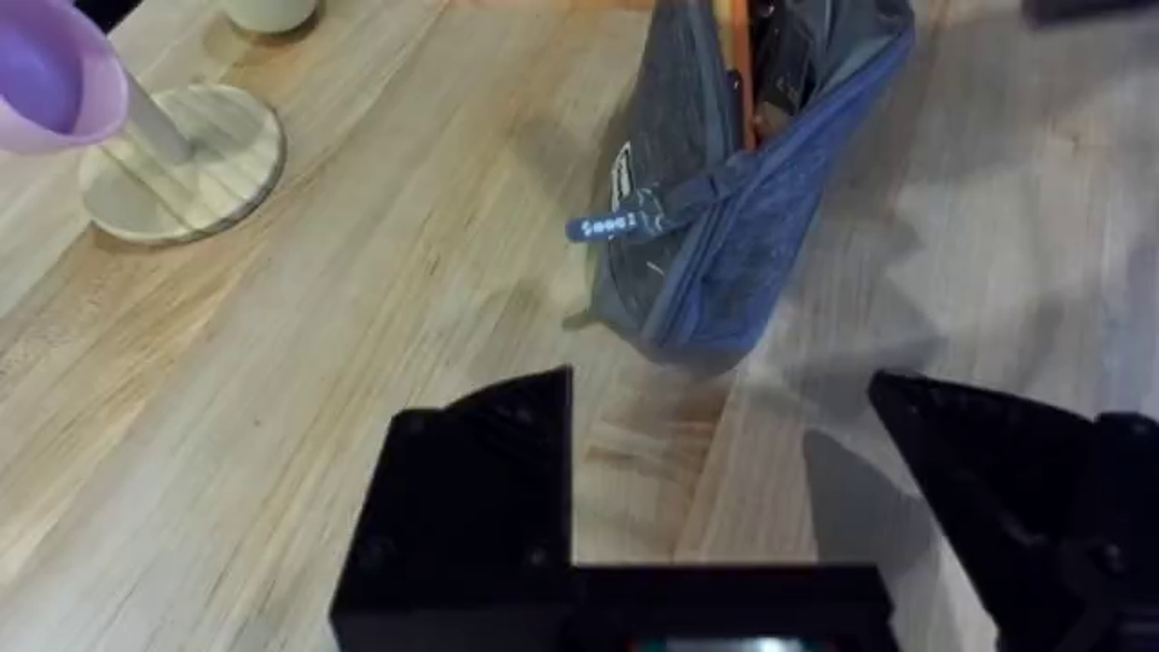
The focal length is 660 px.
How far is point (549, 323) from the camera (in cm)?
29.5
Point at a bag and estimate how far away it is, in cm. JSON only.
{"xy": [698, 236], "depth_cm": 23.4}
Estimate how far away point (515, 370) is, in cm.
28.5
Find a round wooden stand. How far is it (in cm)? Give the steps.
Pixel: (163, 198)
Edge pixels: (106, 231), (263, 105)
Apparent size = √((263 − 106)² + (231 − 105)²) = 201 px
Actual size ≈ 9.9 cm
Distance from the camera = focal length × actual size / apparent size = 660 × 9.9 / 201 = 32.5 cm
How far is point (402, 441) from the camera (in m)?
0.131
